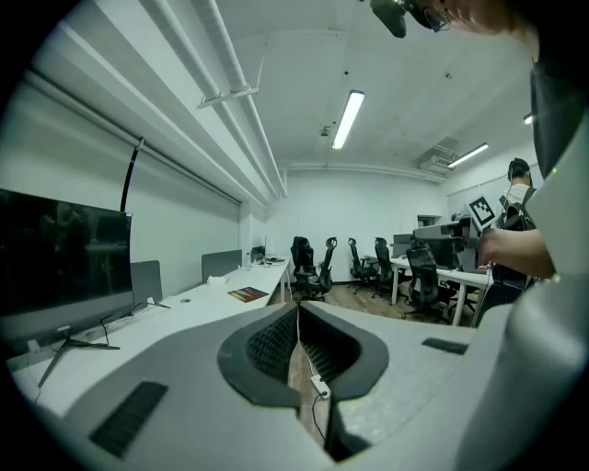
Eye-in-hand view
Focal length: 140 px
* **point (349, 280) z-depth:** 3.18 m
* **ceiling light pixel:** (347, 119)
